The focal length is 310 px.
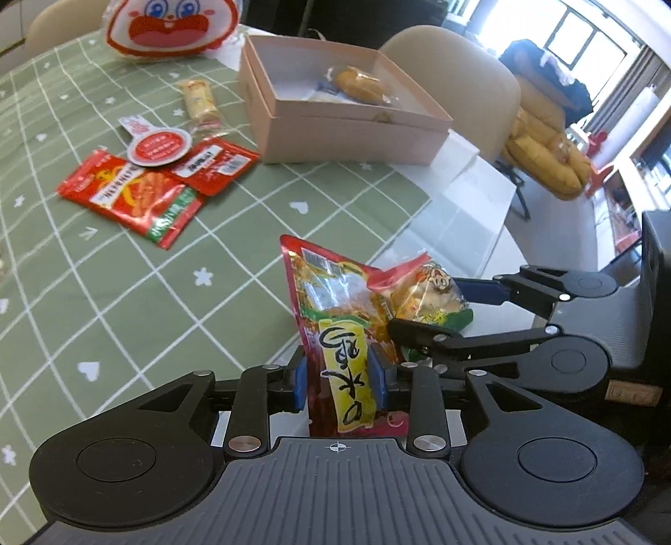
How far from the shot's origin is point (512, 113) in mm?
575

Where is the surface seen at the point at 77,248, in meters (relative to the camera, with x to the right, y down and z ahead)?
(-0.197, -0.022, 0.178)

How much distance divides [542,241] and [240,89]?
87.44 inches

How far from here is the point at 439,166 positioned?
0.359m

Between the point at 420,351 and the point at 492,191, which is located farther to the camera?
the point at 492,191

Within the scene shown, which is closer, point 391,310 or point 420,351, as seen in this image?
point 420,351

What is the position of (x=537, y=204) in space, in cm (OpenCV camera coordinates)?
(164.6, -58.9, 214.4)

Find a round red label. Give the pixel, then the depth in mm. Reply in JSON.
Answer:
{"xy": [159, 147], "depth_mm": 234}

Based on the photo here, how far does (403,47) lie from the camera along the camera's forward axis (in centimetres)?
63.6

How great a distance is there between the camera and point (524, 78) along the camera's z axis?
1.548m

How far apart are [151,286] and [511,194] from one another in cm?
43.3

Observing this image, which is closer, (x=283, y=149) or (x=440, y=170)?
(x=283, y=149)

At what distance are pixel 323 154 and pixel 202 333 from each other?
20.0 centimetres

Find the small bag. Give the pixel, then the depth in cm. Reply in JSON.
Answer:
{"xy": [424, 294], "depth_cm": 21.7}

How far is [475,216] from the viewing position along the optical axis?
328 millimetres

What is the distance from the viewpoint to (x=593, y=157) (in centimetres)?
278.7

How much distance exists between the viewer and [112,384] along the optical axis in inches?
5.74

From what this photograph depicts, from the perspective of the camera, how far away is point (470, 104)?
61.3 cm

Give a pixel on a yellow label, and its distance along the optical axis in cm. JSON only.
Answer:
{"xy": [347, 374], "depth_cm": 14.3}

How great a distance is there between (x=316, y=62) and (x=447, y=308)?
37.2 centimetres

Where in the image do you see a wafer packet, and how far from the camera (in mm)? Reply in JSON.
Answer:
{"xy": [199, 103], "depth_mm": 272}
